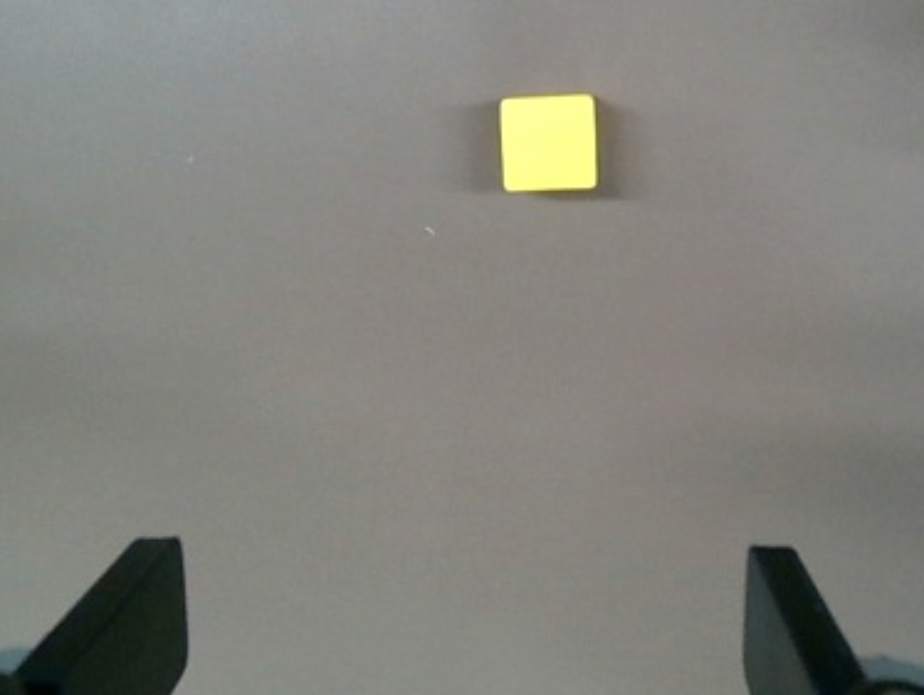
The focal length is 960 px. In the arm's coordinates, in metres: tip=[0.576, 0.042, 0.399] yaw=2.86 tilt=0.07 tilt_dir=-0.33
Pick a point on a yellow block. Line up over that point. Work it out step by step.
Yellow block: pixel (552, 144)
Spot straight below the gripper: (562, 245)
Offset right in the picture ≈ -0.004 m
Offset up in the picture ≈ 0.061 m
Picture right, in the arm's axes = (cos(yaw), sin(yaw)) = (cos(2.86), sin(2.86)) = (-0.961, 0.278)
Picture up, in the arm's axes = (-sin(yaw), cos(yaw)) = (-0.278, -0.961)
Move = offset right · picture right + offset up · picture up = -0.004 · (-0.961, 0.278) + 0.061 · (-0.278, -0.961) = (-0.013, -0.060) m
Target = tip + move = (0.576, 0.042) + (-0.013, -0.060) = (0.563, -0.018) m
Length of the move = √((-0.013)² + (-0.060)²) = 0.061 m
Already lined up (within 0.02 m)? 0.061 ≥ 0.02, so no
